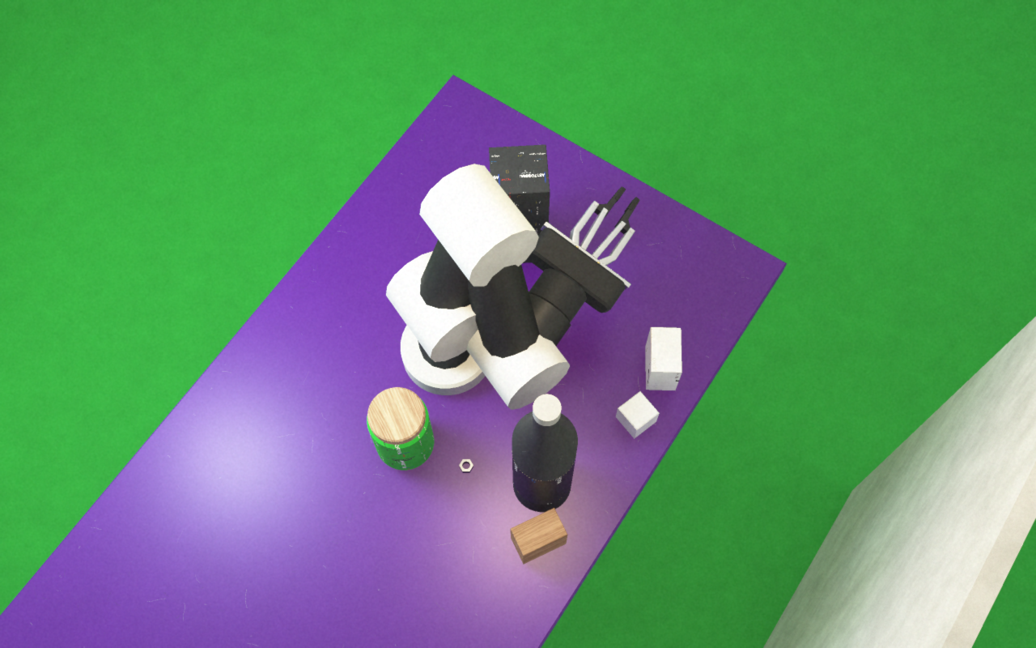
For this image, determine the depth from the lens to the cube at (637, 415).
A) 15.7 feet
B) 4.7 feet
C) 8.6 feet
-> B
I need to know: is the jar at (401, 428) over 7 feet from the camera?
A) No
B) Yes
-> A
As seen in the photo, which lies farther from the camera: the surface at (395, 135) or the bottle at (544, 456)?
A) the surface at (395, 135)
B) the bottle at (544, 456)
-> A
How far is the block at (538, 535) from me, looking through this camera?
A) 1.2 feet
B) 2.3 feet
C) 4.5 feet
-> C
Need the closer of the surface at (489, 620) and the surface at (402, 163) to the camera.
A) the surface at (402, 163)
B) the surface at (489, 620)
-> B
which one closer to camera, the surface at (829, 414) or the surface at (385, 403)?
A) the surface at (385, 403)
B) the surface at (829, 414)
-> A
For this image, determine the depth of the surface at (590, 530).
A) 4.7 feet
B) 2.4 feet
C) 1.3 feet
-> A
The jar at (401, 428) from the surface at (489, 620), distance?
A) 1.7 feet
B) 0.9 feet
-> B
